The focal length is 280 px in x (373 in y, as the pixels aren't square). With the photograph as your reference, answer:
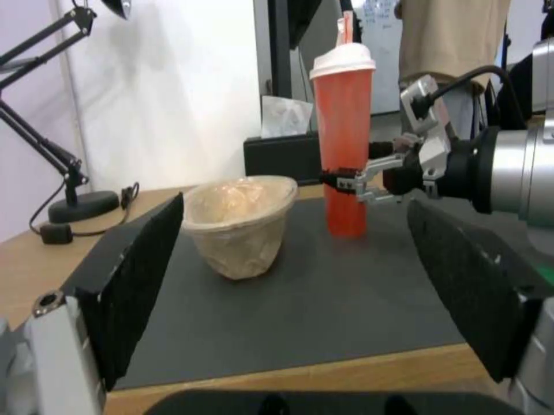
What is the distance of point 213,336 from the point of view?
257mm

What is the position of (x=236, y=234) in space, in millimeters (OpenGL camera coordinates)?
(-37, -19, -270)

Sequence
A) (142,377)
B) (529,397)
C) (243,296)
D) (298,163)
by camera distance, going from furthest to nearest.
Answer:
1. (298,163)
2. (243,296)
3. (142,377)
4. (529,397)

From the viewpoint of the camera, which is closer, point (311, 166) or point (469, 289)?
point (469, 289)

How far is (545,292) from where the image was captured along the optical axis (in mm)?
72

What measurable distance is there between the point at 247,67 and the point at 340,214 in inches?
20.84

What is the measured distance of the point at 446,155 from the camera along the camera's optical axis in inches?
11.58

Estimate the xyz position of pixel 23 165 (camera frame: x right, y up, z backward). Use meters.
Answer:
(-0.709, 0.090, -0.785)

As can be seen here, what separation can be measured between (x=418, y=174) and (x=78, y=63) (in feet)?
2.938

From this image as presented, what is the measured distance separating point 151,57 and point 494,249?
34.46 inches

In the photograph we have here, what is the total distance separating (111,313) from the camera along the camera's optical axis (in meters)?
0.080

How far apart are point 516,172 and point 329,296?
196mm

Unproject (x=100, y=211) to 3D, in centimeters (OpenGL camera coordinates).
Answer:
(-40.5, -0.6, -64.8)

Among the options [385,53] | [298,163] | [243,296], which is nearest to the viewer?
[243,296]

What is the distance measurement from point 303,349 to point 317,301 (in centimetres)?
6.0

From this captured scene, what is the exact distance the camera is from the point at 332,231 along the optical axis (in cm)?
42.0

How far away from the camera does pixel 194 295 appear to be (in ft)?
1.039

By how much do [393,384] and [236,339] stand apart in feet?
0.446

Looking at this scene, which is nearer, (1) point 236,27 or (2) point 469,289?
(2) point 469,289

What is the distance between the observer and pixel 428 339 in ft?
0.751

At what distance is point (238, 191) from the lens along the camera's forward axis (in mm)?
437

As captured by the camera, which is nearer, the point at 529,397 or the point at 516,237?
the point at 529,397

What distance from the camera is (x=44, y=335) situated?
2.57 inches
